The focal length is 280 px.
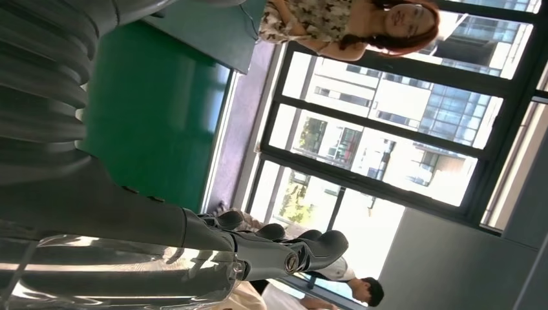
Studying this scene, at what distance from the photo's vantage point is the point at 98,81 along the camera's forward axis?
0.39 meters
